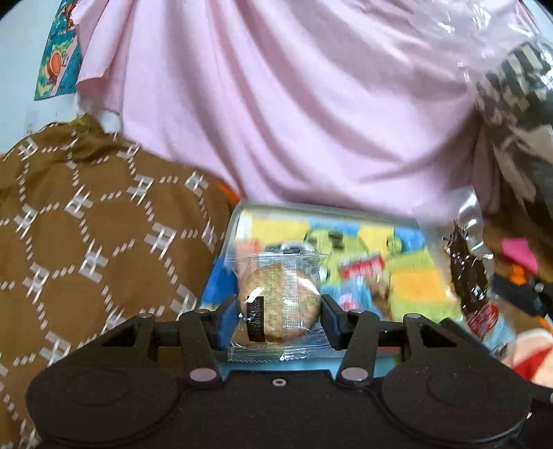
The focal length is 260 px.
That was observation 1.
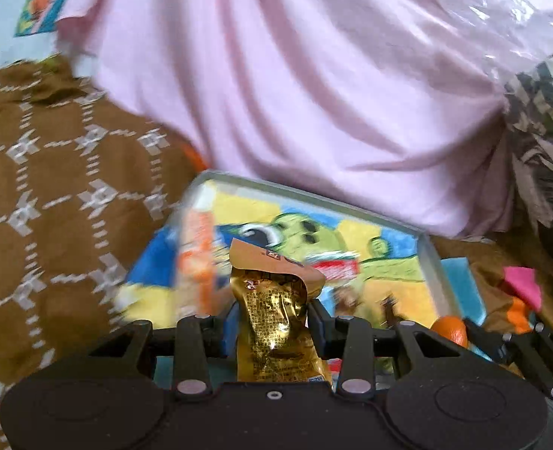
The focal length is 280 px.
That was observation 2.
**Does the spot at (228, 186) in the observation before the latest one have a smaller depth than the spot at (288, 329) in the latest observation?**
No

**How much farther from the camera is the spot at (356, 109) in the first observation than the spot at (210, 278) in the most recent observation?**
0.175m

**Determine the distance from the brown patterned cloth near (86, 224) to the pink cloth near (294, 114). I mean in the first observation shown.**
0.354m

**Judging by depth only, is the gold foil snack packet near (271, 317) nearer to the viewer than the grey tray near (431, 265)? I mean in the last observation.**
Yes

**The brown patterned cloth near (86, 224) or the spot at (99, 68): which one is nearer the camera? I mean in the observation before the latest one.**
The brown patterned cloth near (86, 224)

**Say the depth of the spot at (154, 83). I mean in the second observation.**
0.350m

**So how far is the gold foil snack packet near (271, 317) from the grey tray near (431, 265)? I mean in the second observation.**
0.320m

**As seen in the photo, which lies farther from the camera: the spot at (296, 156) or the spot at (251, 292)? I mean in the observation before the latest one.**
The spot at (296, 156)

